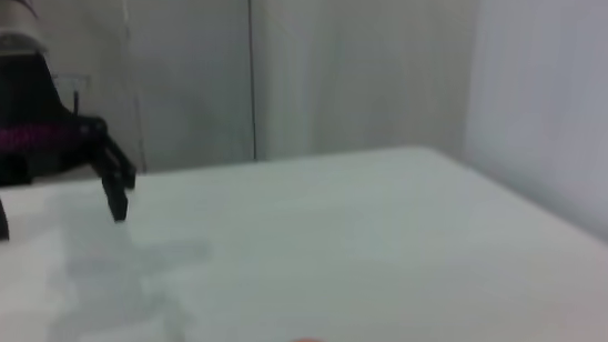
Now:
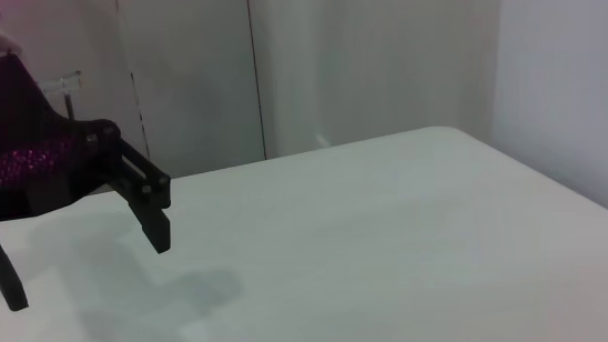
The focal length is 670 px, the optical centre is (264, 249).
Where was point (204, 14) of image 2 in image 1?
[209, 37]
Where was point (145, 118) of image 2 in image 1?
[145, 128]
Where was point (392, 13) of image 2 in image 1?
[382, 44]
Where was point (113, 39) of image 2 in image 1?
[122, 51]
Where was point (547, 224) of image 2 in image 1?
[500, 221]
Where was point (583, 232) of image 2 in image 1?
[529, 228]
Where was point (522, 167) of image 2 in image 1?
[484, 177]
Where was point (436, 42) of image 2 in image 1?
[419, 71]
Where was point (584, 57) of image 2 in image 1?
[541, 85]
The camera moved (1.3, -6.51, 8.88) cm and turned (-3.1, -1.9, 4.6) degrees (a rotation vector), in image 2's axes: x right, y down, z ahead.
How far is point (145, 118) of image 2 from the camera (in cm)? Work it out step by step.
Same point in image 1: (145, 128)
Lens distortion: small
Corrected for the turn = (145, 128) rotated by (3.1, 1.9, -4.6) degrees = (156, 100)
Shift in y = 100 − 118 = -18 px
Pixels from centre = 100 − 249 = -149 px
Depth = (focal length × move down − pixels from centre × move ahead) / shift = (670 × (-6.51) − (-149) × 8.88) / (-18) = (-4361.7 − (-1323.12)) / (-18) = -3038.58 / (-18) = 168.8 cm
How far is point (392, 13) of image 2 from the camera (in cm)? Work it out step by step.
Same point in image 1: (382, 44)
Lens distortion: small
Corrected for the turn = (382, 44) rotated by (3.1, 1.9, -4.6) degrees = (389, -8)
Shift in y = -8 − 13 = -21 px
Pixels from centre = -8 − 249 = -257 px
Depth = (focal length × move down − pixels from centre × move ahead) / shift = (670 × (-6.51) − (-257) × 8.88) / (-21) = (-4361.7 − (-2282.16)) / (-21) = -2079.54 / (-21) = 99.0 cm
